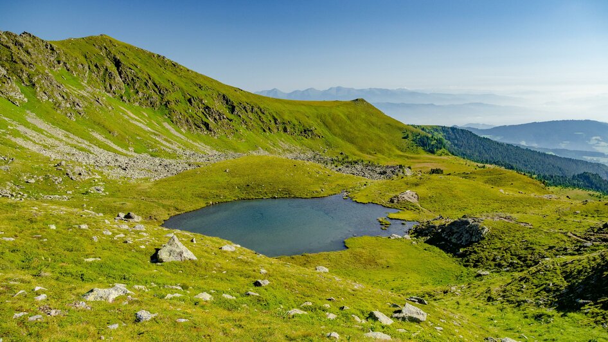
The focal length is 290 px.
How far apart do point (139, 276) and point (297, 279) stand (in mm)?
17049

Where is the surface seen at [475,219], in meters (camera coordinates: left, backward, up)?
(-44.07, -73.50, -12.44)

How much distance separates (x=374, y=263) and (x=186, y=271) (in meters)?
44.8

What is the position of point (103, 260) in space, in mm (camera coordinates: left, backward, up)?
(19443, -27844, -8707)

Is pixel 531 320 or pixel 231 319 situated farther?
pixel 531 320

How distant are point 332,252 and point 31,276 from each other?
181 feet

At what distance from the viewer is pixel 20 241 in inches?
1054

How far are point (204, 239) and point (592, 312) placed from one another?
161 feet

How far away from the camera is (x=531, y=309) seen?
34.4 m

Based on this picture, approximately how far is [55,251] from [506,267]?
67915 mm

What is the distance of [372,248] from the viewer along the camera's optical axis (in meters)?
72.1

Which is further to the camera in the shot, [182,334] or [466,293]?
[466,293]

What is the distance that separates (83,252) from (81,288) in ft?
26.6

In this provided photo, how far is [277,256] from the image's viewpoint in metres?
65.2

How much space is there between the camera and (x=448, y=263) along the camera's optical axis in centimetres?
6306

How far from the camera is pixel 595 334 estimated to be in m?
26.1

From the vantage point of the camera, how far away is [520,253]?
185 feet

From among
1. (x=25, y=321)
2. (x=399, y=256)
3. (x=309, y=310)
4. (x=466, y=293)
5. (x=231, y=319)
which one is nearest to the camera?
(x=25, y=321)

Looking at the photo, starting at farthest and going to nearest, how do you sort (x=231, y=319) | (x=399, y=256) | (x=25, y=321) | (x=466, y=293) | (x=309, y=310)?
(x=399, y=256) → (x=466, y=293) → (x=309, y=310) → (x=231, y=319) → (x=25, y=321)

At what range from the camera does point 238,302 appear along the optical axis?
25922 mm

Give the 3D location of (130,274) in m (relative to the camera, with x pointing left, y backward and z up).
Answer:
(16.27, -26.94, -9.69)

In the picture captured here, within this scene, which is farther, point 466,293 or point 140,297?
point 466,293

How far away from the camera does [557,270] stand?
136 feet
